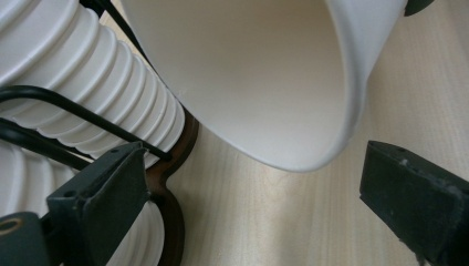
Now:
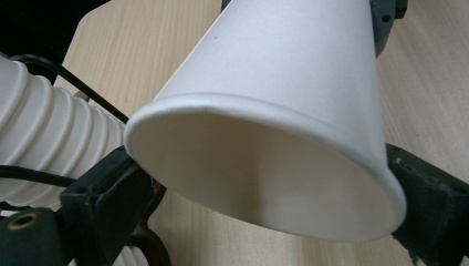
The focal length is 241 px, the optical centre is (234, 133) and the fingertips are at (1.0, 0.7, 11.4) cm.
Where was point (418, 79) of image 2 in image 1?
out of view
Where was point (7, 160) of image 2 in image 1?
[48, 84]
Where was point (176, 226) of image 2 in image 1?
[195, 191]
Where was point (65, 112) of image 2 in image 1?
[108, 50]
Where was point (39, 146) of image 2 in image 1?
[80, 77]
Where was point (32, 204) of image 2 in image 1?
[63, 137]
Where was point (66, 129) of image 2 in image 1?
[107, 67]
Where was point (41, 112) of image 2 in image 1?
[87, 42]
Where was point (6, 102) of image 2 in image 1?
[54, 25]
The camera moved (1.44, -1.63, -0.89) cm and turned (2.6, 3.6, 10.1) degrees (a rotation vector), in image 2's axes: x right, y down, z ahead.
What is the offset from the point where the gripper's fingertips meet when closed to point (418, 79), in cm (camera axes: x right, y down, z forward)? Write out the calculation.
Match in image 1: out of view, so can't triangulate
Depth ~ 18.1 cm
Right of the camera ~ 14.0 cm
Down from the camera ~ -4.1 cm
Offset = (right, down, depth) - fingertips = (14.0, -4.1, 18.1) - (1.0, 0.7, 11.4) = (13.0, -4.8, 6.7) cm
Would closing now pinch that exact spot? no
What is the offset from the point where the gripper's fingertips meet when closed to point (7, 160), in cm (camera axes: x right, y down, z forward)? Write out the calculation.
Match in image 1: (48, 84)
Lens distortion: small
With the camera's turn undone = (48, 84) rotated by (-2.6, -3.6, -10.1) degrees = (19, 129)
Shift in y = 129 - 160 = -31 px
Pixels from centre = 129 - 133 = -4 px
Depth = (focal length * move down - pixels from centre * move ahead) / shift = (241 * (-1.63) - (-4) * (-0.89)) / (-31) = (-392.83 - 3.56) / (-31) = -396.39 / (-31) = 12.8 cm
Right of the camera = (x - centre x) * depth / focal length = (7 - 234) * 12.8 / 241 = -12.1 cm
Down from the camera = (y - centre y) * depth / focal length = (160 - 133) * 12.8 / 241 = 1.4 cm
Offset = (right, down, depth) - fingertips = (-12.1, 1.4, 12.8) - (1.0, 0.7, 11.4) = (-13.1, 0.7, 1.4) cm
Would closing now pinch that exact spot? no
